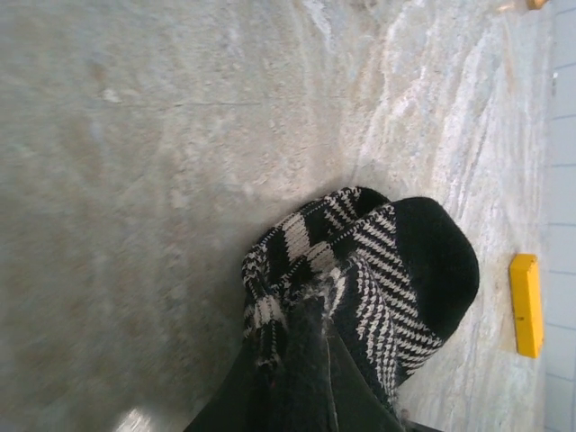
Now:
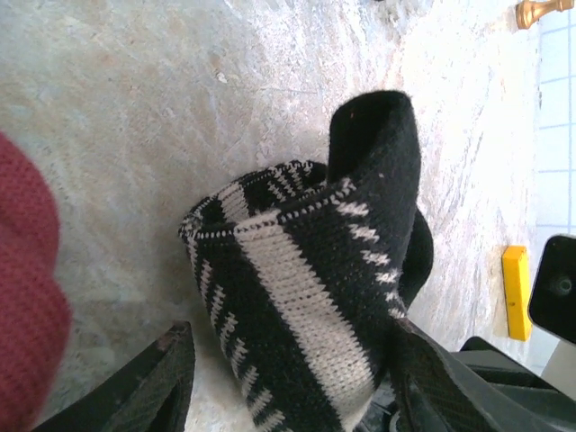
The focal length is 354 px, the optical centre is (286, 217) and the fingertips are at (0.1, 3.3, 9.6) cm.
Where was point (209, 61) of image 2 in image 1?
[88, 74]
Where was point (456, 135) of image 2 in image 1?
[453, 137]
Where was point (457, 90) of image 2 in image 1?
[454, 85]
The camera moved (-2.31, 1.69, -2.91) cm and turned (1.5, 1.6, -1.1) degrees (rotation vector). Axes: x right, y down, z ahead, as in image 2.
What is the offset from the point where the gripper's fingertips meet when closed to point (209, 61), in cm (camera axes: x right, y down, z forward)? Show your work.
Match in image 1: (88, 74)
Lens distortion: small
With the camera's turn undone = (88, 74) rotated by (-1.5, -1.6, 1.1) degrees = (80, 79)
Shift in x = 80 − 209 = -129 px
Pixels from centre = 80 − 286 = -206 px
Depth = (focal length × move right − pixels from centre × move ahead) ÷ shift = (354 × (-2.31) − (-206) × (-2.91)) ÷ (-129) = (-817.74 − 599.46) ÷ (-129) = -1417.2 ÷ (-129) = 11.0 cm
Right of the camera = (x − centre x) × depth ÷ focal length = (209 − 286) × 11.0 ÷ 354 = -2.4 cm
Down from the camera = (y − centre y) × depth ÷ focal length = (61 − 217) × 11.0 ÷ 354 = -4.8 cm
Offset = (right, down, depth) − fingertips = (-2.4, -4.8, 11.0) − (0.1, 3.3, 9.6) = (-2.5, -8.1, 1.4) cm
Between the fingers? no
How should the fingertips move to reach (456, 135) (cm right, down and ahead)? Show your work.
Match in image 1: (453, 137)
Lens distortion: small
With the camera's turn undone = (453, 137) rotated by (-1.5, -1.6, 1.1) degrees = (442, 151)
Shift in y = 151 − 135 = 16 px
Pixels from centre = 151 − 217 = -66 px
Depth = (focal length × move down − pixels from centre × move ahead) ÷ shift = (354 × 1.69 − (-66) × (-2.91)) ÷ 16 = (598.26 − 192.06) ÷ 16 = 406.2 ÷ 16 = 25.4 cm
Right of the camera ≈ 12.3 cm
Down from the camera ≈ -6.0 cm
Offset = (right, down, depth) − fingertips = (12.3, -6.0, 25.4) − (0.1, 3.3, 9.6) = (12.2, -9.3, 15.8) cm
Between the fingers? no
